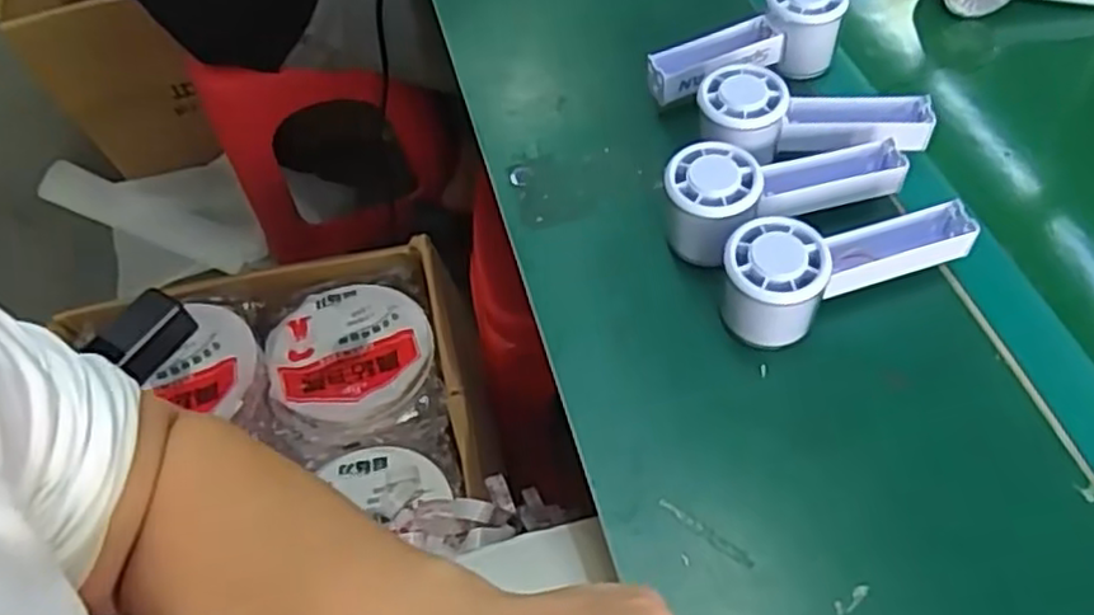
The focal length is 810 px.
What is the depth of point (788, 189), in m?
0.470
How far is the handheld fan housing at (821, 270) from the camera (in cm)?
47.4
